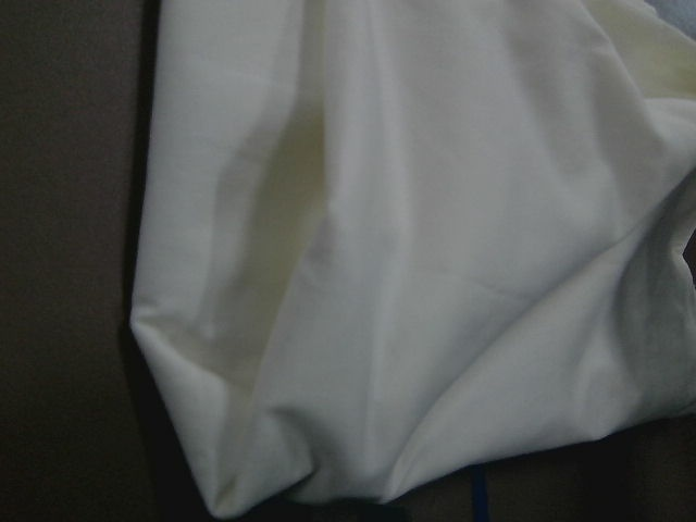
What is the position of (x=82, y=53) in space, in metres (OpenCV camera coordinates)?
(-0.071, -0.056, 0.133)

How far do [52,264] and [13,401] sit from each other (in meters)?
0.04

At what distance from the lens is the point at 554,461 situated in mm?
241

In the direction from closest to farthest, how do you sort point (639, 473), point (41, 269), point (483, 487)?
point (41, 269) → point (483, 487) → point (639, 473)

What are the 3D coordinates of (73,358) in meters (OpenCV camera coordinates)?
(-0.071, 0.024, 0.131)

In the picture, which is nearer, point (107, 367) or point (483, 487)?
point (107, 367)

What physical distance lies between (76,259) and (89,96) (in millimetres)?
44

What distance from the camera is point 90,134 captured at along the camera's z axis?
0.439 feet

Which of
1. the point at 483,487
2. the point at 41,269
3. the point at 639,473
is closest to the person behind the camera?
the point at 41,269

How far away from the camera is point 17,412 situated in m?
0.12

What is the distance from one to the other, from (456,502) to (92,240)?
167 millimetres

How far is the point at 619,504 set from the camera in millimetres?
275

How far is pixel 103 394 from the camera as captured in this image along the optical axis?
13.4cm

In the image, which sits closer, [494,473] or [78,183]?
[78,183]

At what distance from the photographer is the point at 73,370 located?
0.429 ft

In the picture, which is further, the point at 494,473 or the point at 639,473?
the point at 639,473

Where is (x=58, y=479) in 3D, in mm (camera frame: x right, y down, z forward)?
(-74, 55, 128)

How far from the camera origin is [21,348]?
0.12m

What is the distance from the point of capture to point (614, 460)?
10.76 inches

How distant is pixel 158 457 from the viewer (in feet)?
0.46

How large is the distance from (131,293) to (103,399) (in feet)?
0.10

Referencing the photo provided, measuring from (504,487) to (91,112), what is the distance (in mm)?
213
